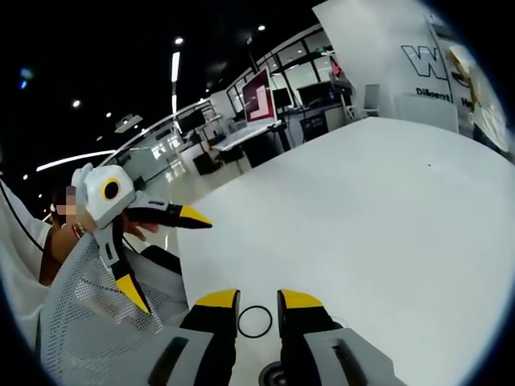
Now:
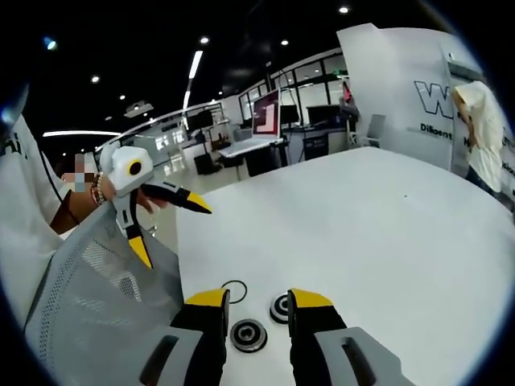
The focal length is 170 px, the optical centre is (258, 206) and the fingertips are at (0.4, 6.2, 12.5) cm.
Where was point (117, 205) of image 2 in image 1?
[98, 239]
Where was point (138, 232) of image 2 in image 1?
[126, 268]
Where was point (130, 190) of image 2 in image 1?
[112, 219]
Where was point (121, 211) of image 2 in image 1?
[104, 245]
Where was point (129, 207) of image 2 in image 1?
[112, 240]
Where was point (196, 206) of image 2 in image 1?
[193, 221]
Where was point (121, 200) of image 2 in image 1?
[102, 232]
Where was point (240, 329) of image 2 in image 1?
[271, 374]
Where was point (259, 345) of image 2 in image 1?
out of view
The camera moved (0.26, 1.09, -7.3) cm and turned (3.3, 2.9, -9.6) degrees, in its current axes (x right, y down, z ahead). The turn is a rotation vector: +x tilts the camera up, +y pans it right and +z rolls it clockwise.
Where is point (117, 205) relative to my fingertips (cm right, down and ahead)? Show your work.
Same point in image 1: (98, 239)
Lens distortion: too large to triangulate
Depth: about 19.9 cm
Right of the camera: about -22.3 cm
Down from the camera: about -0.2 cm
Offset = (right, down, depth) - fingertips = (-22.3, -0.2, 19.9) - (0.4, 6.2, 12.5) = (-22.7, -6.4, 7.4) cm
Is that point where the fingertips would close? no
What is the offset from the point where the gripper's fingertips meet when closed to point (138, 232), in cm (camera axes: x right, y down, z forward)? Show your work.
Same point in image 1: (126, 268)
Lens distortion: too large to triangulate
Depth: about 19.5 cm
Right of the camera: about -17.1 cm
Down from the camera: about 3.6 cm
Offset = (right, down, depth) - fingertips = (-17.1, 3.6, 19.5) - (0.4, 6.2, 12.5) = (-17.5, -2.6, 7.0) cm
Is that point where the fingertips would close? no
